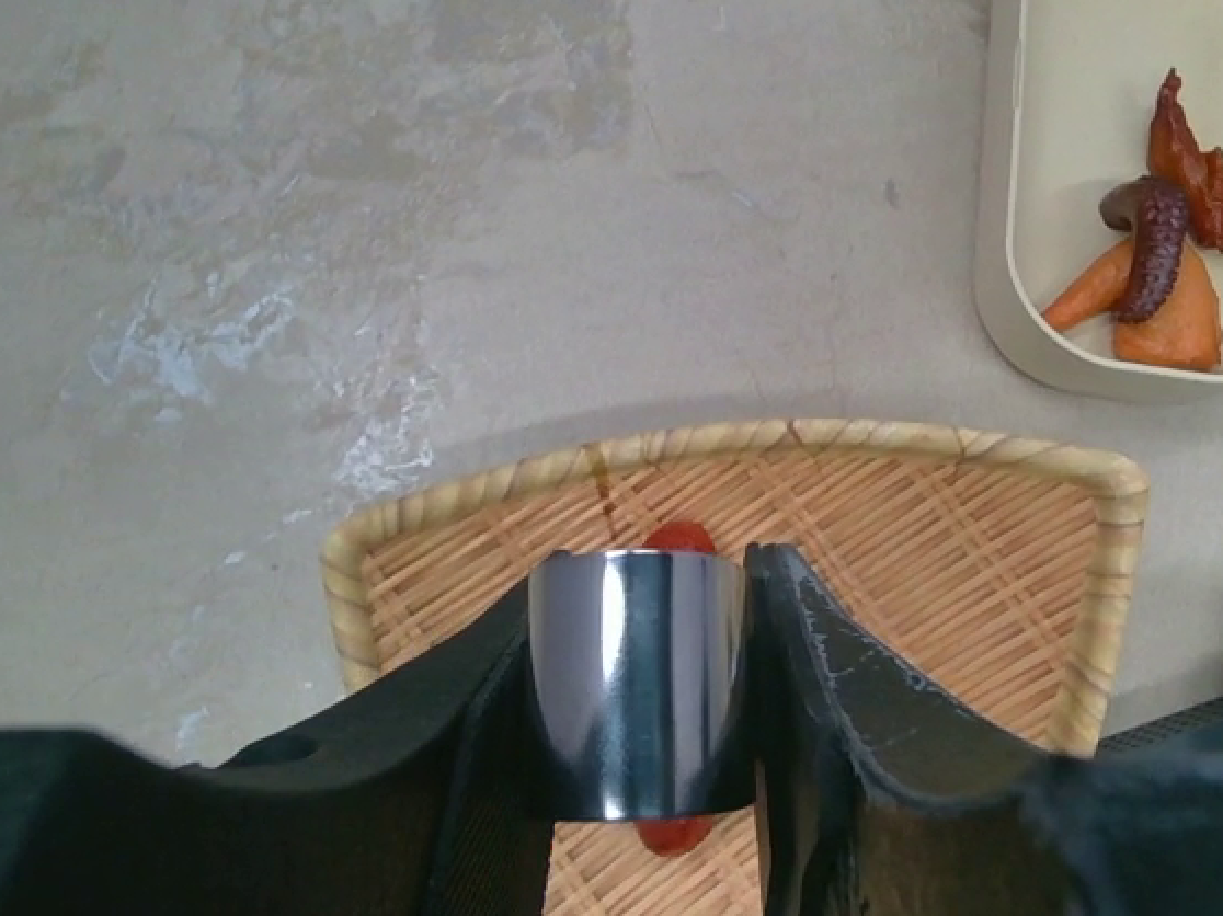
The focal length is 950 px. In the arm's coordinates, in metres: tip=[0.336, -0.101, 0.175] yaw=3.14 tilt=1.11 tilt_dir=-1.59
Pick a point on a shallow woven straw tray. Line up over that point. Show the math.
Shallow woven straw tray: pixel (961, 527)
Going straight down, the gripper lands at: (676, 611)
Gap right in the picture: about 0.083 m
Gap up in the picture: about 0.023 m
Picture right, in the arm's axes = (cos(yaw), sin(yaw)) = (cos(3.14), sin(3.14)) = (-1.000, 0.002)
Picture up, in the arm's axes = (-sin(yaw), cos(yaw)) = (-0.002, -1.000)
Move = gap right * picture right + gap up * picture up = 0.083 * (-1.000, 0.002) + 0.023 * (-0.002, -1.000) = (-0.083, -0.023) m
Target = tip + move = (0.336, -0.101) + (-0.083, -0.023) = (0.253, -0.124) m
Length of the move = sqrt((-0.083)^2 + (-0.023)^2) = 0.086 m
Already lined up (within 0.02 m)? 0.086 >= 0.02, so no
